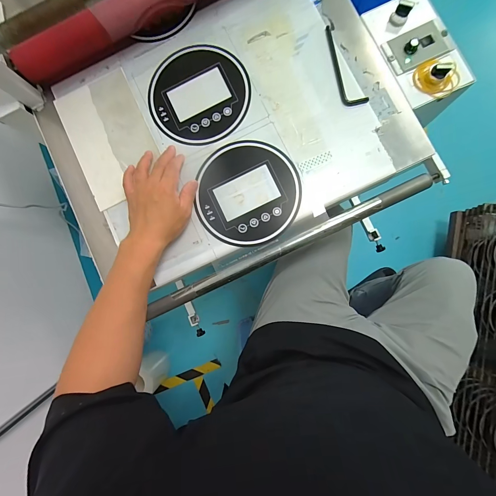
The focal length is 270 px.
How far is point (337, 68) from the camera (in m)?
0.424
